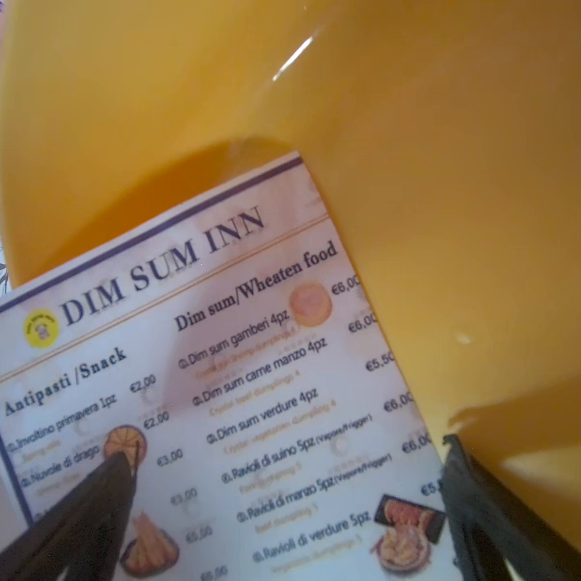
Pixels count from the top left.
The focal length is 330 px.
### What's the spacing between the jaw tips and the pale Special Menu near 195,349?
The fingertips are 0.046 m from the pale Special Menu near 195,349.

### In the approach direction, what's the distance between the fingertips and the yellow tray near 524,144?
0.021 m along the approach axis.

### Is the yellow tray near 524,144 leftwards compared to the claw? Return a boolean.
false

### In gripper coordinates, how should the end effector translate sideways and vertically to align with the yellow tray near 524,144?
Aligning the claw with the yellow tray near 524,144 in gripper coordinates takes 0.056 m to the right and 0.081 m up.

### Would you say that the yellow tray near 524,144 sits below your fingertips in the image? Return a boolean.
False.

